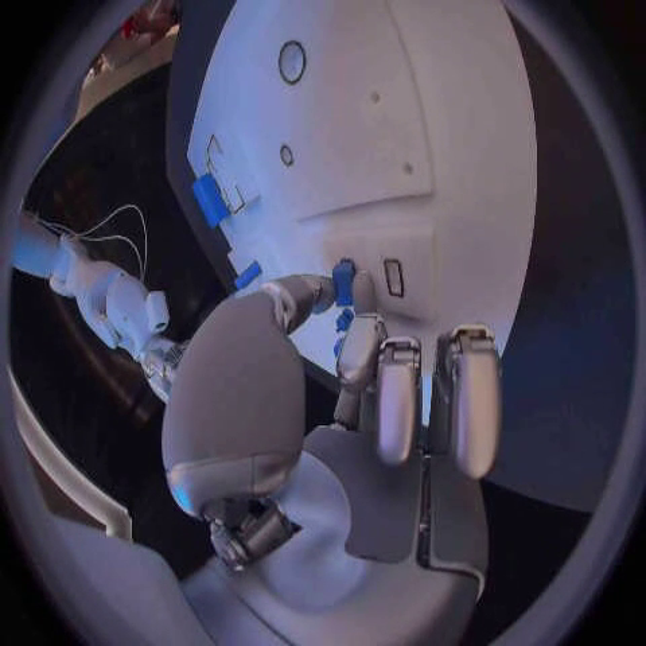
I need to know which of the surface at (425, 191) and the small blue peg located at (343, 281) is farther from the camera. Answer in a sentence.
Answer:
Seen from the camera, of the surface at (425, 191) and the small blue peg located at (343, 281) the further one is the small blue peg located at (343, 281).
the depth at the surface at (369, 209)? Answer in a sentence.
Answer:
The surface at (369, 209) is at a depth of 10.1 cm.
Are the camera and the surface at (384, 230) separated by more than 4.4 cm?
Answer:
yes
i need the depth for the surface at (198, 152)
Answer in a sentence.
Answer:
Relative to the camera, the surface at (198, 152) sits at a depth of 18.1 cm.
